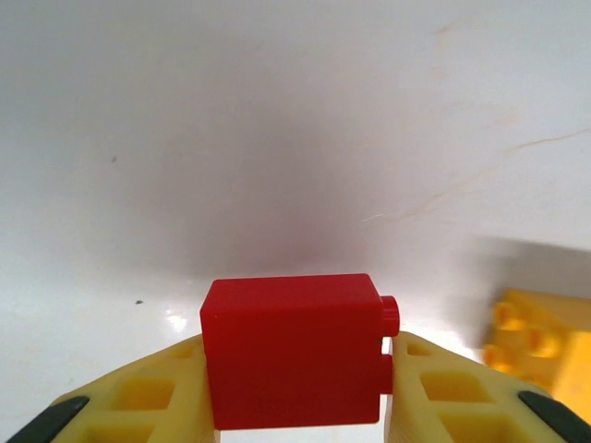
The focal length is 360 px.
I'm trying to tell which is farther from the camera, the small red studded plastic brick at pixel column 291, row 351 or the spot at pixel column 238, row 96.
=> My answer is the spot at pixel column 238, row 96.
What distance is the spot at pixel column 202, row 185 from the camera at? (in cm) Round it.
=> I'd say 12 centimeters.
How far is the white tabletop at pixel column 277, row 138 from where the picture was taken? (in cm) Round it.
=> Close to 12 centimeters.
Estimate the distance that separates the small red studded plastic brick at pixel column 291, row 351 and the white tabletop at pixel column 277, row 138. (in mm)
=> Around 68 millimeters.
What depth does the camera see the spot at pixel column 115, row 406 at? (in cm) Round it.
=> I'd say 6 centimeters.
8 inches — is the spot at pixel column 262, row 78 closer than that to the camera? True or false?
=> True.
